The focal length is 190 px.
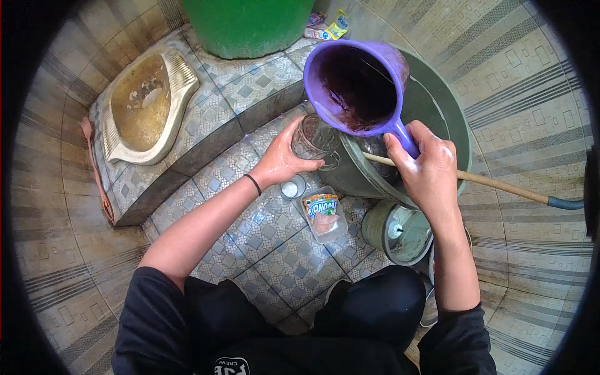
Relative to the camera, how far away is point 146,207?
0.51 meters

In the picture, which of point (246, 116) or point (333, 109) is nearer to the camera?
point (333, 109)

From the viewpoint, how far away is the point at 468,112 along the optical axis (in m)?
0.36

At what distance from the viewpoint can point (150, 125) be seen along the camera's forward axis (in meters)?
0.47

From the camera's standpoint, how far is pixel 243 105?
48.8 centimetres

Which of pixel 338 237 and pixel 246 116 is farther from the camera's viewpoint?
pixel 338 237

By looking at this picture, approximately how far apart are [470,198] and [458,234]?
537 mm

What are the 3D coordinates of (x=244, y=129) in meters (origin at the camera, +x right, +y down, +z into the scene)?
(-0.205, -0.216, 0.605)

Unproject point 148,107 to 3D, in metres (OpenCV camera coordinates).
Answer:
(-0.594, -0.324, 0.489)

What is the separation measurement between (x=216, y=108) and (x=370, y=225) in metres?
0.62

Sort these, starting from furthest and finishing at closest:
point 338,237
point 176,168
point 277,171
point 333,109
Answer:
point 338,237, point 176,168, point 277,171, point 333,109

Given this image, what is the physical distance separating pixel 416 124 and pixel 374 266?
2.187ft

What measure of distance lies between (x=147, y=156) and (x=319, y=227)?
1.945ft

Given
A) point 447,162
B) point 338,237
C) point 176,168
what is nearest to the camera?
point 447,162

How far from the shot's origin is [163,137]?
0.40m

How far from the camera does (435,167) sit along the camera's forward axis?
173 mm

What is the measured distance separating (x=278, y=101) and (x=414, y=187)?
51.4 cm

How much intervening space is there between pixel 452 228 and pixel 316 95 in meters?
0.27

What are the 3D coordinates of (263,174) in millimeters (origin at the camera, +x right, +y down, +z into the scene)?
(-70, -32, 315)

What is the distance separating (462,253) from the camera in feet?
0.61

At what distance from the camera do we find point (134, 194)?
41.7 centimetres

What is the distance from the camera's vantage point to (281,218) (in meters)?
0.67
